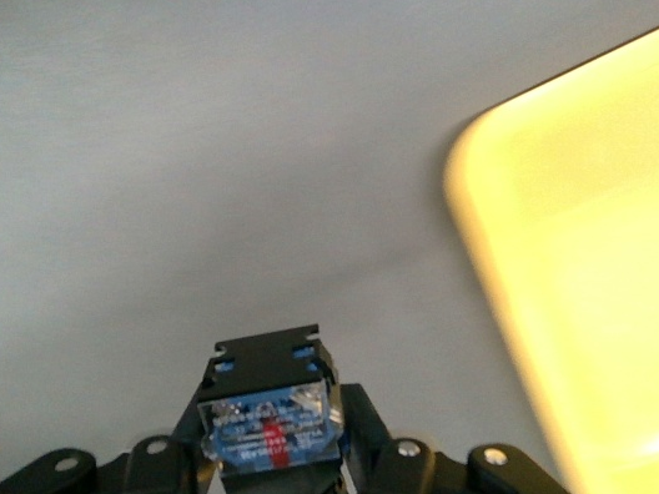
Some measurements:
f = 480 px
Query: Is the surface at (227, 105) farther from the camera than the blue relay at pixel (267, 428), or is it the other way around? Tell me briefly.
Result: The more distant is the surface at (227, 105).
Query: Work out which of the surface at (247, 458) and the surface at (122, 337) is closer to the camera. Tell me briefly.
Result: The surface at (247, 458), by the look of it.
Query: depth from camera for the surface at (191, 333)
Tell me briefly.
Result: The surface at (191, 333) sits about 32.9 centimetres away.
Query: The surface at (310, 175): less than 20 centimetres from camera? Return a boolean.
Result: false
